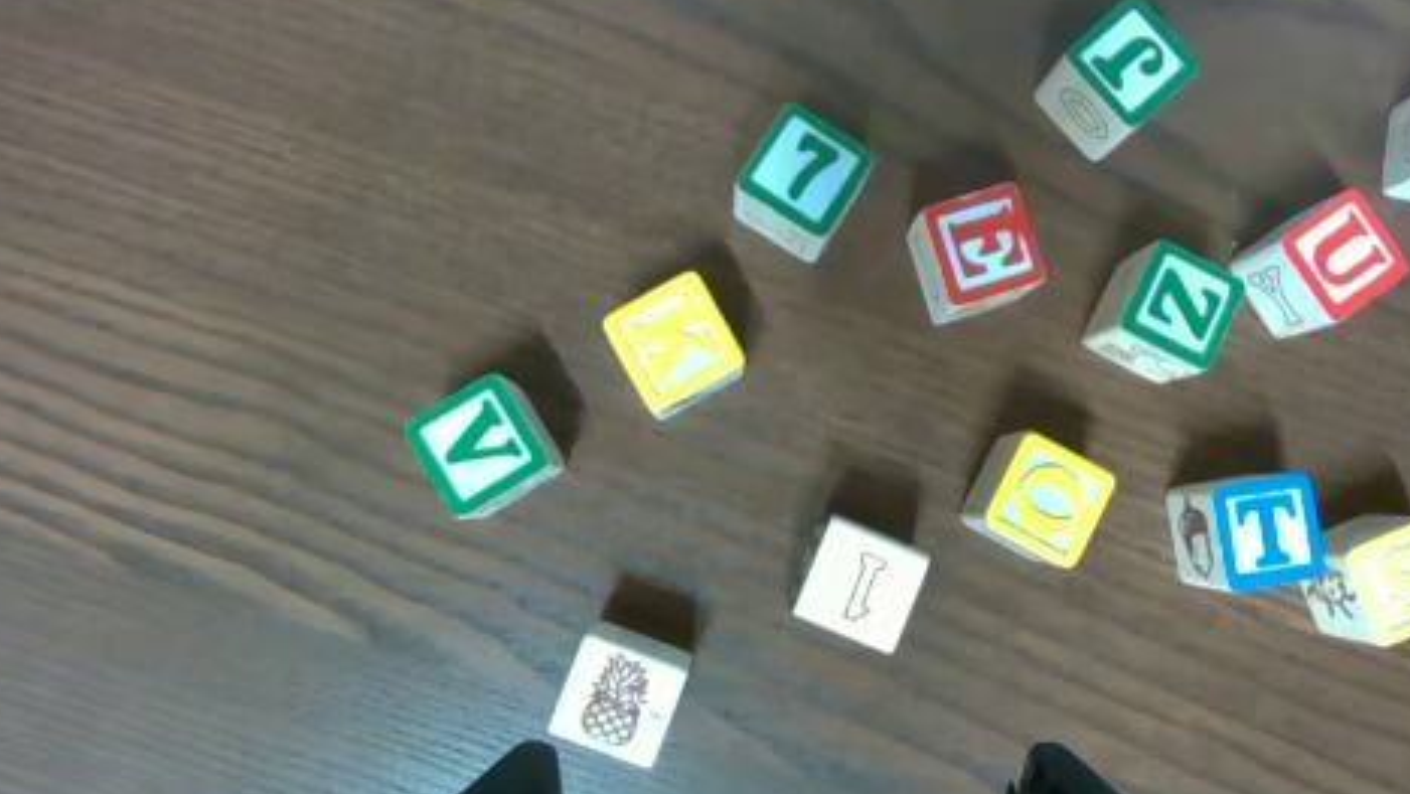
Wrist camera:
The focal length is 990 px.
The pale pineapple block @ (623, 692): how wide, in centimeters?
~3.0 cm.

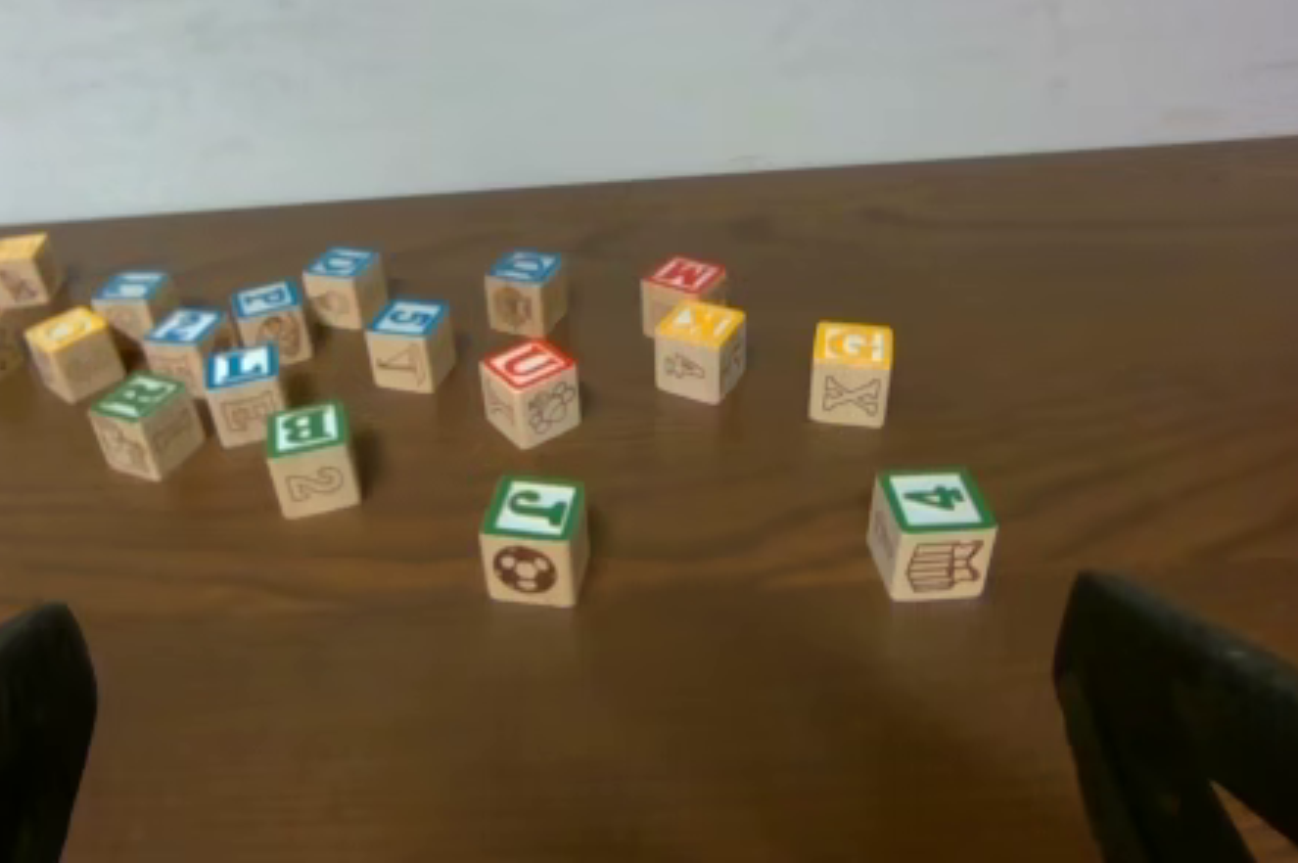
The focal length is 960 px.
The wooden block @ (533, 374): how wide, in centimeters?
~4.3 cm.

